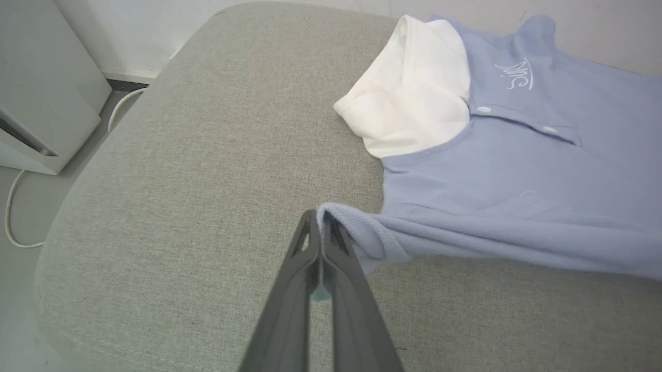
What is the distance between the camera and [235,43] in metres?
0.307

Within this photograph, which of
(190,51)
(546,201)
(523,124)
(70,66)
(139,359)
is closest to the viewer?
(139,359)

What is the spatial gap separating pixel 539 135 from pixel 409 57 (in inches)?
5.36

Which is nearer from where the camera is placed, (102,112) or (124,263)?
(124,263)

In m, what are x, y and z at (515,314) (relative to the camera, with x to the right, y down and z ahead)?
(0.124, 0.091, 0.164)

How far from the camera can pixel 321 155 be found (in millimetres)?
211

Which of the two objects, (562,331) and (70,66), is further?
(70,66)

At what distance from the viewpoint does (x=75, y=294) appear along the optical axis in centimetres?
15.6

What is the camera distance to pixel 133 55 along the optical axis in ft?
2.262

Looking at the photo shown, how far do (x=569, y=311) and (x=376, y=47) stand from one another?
1.015ft

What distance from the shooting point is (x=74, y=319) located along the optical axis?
0.494ft

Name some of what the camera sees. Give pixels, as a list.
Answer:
- white cabinet (46,93)

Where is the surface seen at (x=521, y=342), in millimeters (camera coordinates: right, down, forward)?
(125, 107, 159)

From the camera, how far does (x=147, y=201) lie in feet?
0.622

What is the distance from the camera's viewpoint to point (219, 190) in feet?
0.635

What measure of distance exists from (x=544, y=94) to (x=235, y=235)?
1.057 ft

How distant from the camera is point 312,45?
0.303 m

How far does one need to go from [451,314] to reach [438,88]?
18.2 cm
